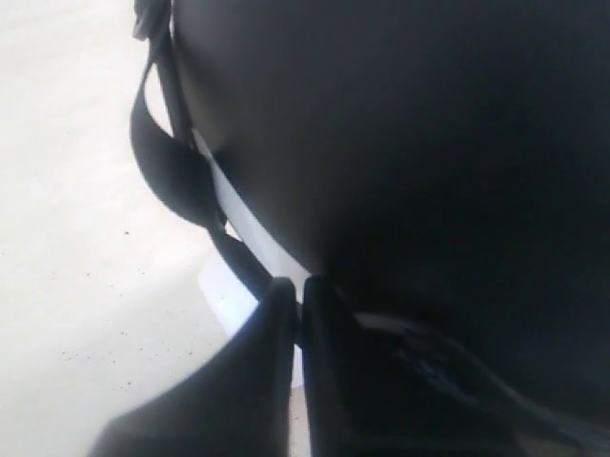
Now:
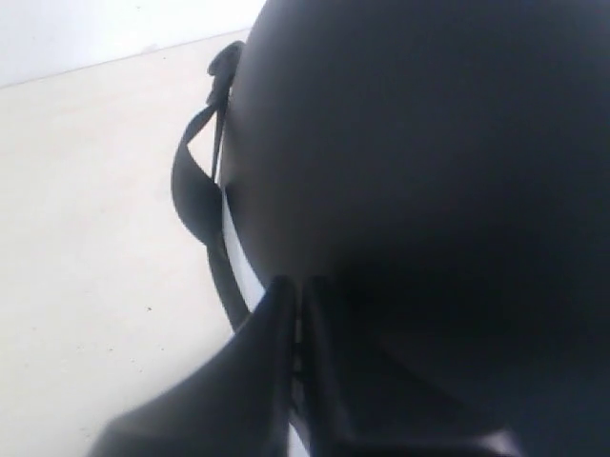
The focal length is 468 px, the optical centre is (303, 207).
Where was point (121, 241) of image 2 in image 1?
[92, 164]
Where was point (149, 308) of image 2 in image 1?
[126, 232]
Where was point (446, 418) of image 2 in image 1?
on the gripper
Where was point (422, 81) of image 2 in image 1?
out of view
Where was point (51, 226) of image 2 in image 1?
[14, 149]
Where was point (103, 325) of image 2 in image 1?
[79, 250]
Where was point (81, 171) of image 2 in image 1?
[42, 90]
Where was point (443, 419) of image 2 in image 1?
on the gripper
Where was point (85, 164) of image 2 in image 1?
[46, 82]
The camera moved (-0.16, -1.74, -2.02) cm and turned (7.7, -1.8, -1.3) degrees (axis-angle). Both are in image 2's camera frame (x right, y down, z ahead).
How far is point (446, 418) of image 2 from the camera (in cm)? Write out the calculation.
Match in image 1: it moves with the camera, so can't triangulate
Depth by eye ≈ 5.4 cm
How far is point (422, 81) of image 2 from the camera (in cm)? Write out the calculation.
Match in image 1: out of view, so can't triangulate
Depth by eye ≈ 9.2 cm
